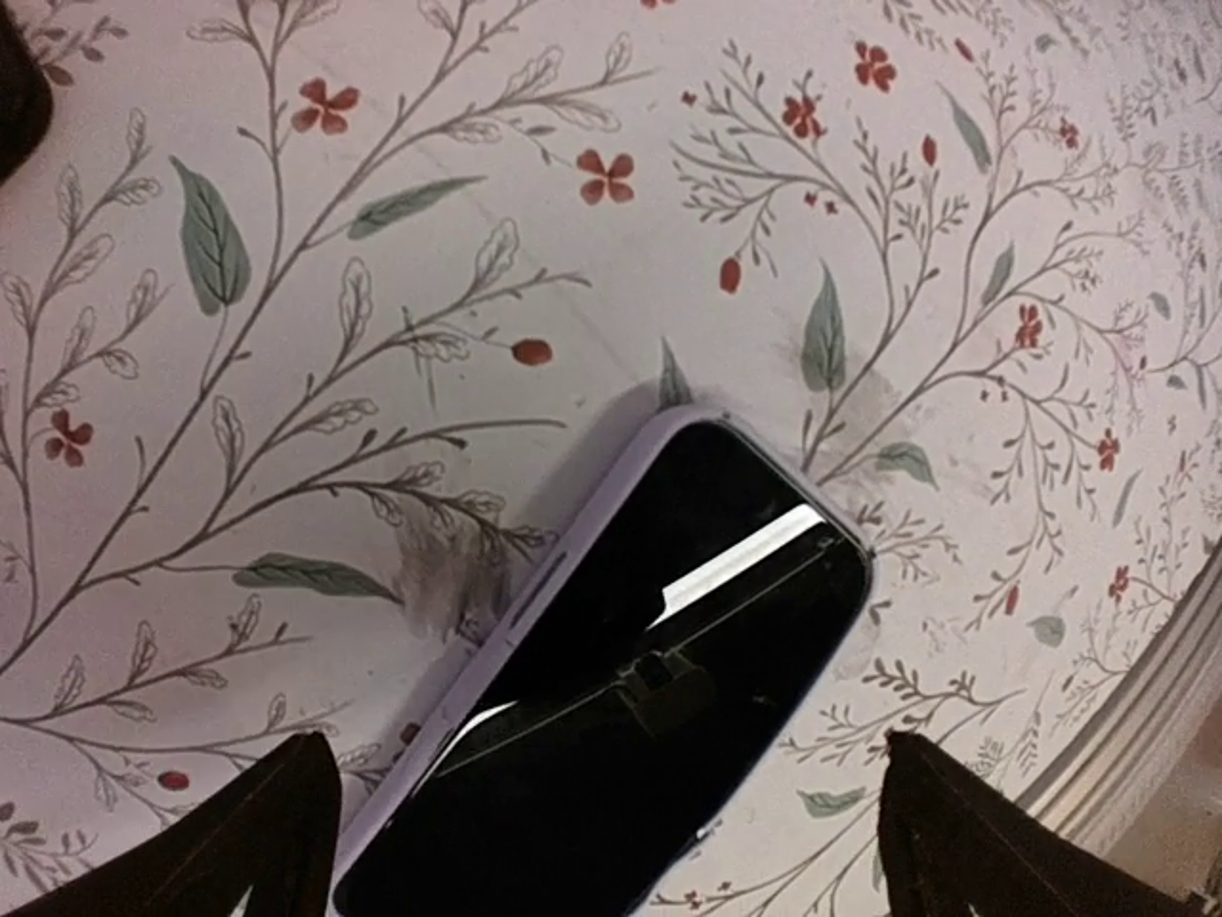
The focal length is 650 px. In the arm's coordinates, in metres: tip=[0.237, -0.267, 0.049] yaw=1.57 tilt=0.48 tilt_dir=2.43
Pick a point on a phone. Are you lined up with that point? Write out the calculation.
Phone: pixel (669, 639)
Going straight down, the gripper lands at: (553, 688)
Gap right in the image ≈ 0.026 m
Gap up in the image ≈ 0.008 m
Image right, in the arm's axes = (cos(yaw), sin(yaw)) = (cos(1.57), sin(1.57)) = (0.001, 1.000)
Image up, in the arm's axes = (-sin(yaw), cos(yaw)) = (-1.000, 0.001)
Move = gap right × image right + gap up × image up = 0.026 × (0.001, 1.000) + 0.008 × (-1.000, 0.001) = (-0.008, 0.026) m
New position = tip + move = (0.237, -0.267) + (-0.008, 0.026) = (0.229, -0.241) m
Length of the move = √((-0.008)² + 0.026²) = 0.027 m
Lined up (within 0.02 m)? 0.027 ≥ 0.02, so no
